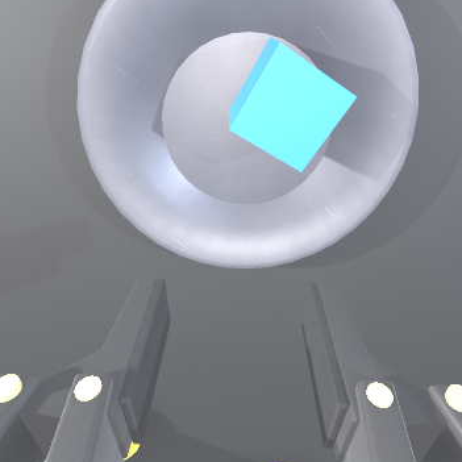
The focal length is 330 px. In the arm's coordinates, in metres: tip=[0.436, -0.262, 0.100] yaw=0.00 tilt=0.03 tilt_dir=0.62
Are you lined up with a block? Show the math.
Block: pixel (287, 105)
Spot straight below the gripper: (235, 178)
Error right in the picture ≈ 0.017 m
Error up in the picture ≈ 0.043 m
Picture right, in the arm's axes = (cos(yaw), sin(yaw)) = (cos(0.00), sin(0.00)) = (1.000, 0.000)
Picture up, in the arm's axes = (-sin(yaw), cos(yaw)) = (0.000, 1.000)
Move = error right · picture right + error up · picture up = 0.017 · (1.000, 0.000) + 0.043 · (0.000, 1.000) = (0.017, 0.043) m
Goal = tip + move = (0.436, -0.262) + (0.017, 0.043) = (0.453, -0.219) m
Distance to move = √(0.017² + 0.043²) = 0.046 m
Lined up (within 0.02 m)? 0.046 ≥ 0.02, so no
